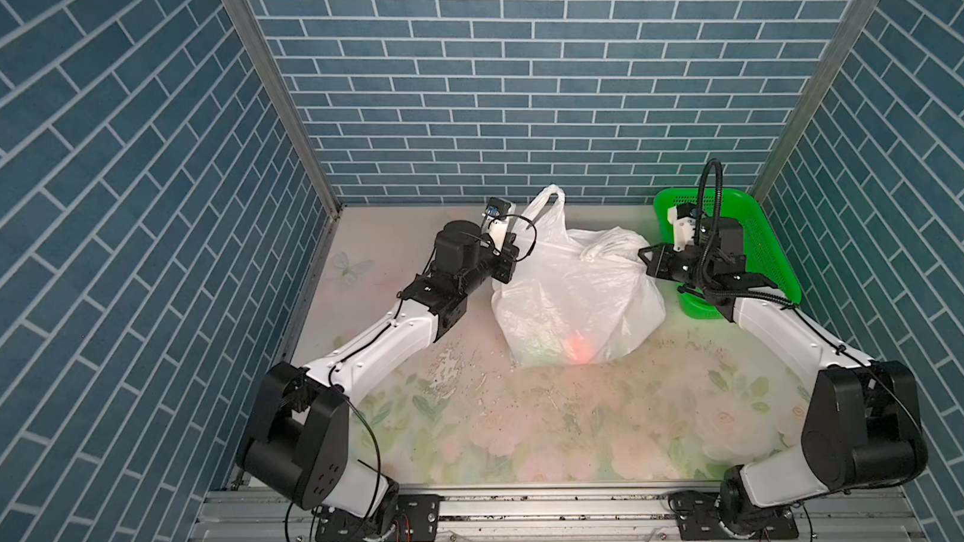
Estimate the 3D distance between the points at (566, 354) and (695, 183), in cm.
66.0
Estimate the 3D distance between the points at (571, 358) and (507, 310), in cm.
16.1
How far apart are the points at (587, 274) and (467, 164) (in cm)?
50.0
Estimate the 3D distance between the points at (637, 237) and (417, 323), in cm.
48.7
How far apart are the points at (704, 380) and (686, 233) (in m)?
0.336
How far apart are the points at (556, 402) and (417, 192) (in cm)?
70.4
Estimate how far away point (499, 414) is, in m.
0.871
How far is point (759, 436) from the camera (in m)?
0.849
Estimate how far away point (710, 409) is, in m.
0.888
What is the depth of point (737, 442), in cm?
84.3
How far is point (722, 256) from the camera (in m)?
0.691
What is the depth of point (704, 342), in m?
0.981
